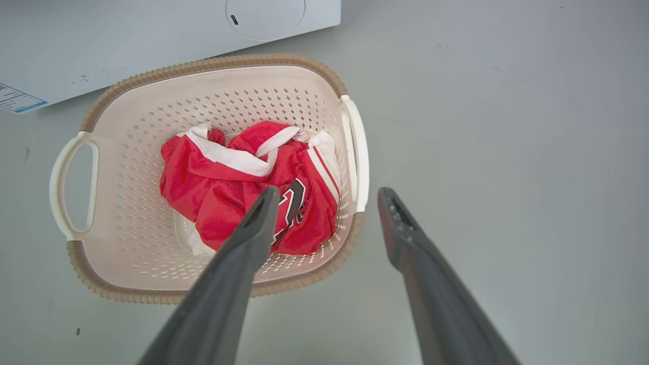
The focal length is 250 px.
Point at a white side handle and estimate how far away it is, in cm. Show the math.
Position in the image: (82, 140)
Endpoints: (69, 240), (76, 135)
Apparent size = √((76 - 69)² + (240 - 135)²) = 105 px
True size ≈ 11.0 cm
Depth = focal length · true size / apparent size = 250 · 11.0 / 105 = 26.2 cm
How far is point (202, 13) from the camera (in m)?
0.343
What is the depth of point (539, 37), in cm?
42.0
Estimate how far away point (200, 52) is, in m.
0.412
